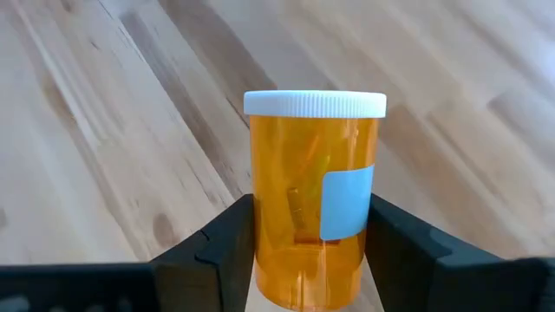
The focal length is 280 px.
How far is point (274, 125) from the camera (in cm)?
8.0
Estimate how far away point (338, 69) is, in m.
0.257
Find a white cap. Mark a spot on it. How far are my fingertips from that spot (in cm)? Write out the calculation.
Where the fingertips would meet: at (309, 204), depth ~ 10.9 cm
White cap: at (309, 104), depth ~ 7.6 cm
Forward = object depth - fingertip depth = 7.6 - 10.9 = -3.3 cm
Right of the fingertips ~ -0.3 cm
Down from the fingertips ~ -3.2 cm
Straight-line distance = sqrt(forward**2 + right**2 + down**2) = sqrt((-3.3)**2 + (-0.3)**2 + (-3.2)**2) = 4.6 cm
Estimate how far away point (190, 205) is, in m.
0.241
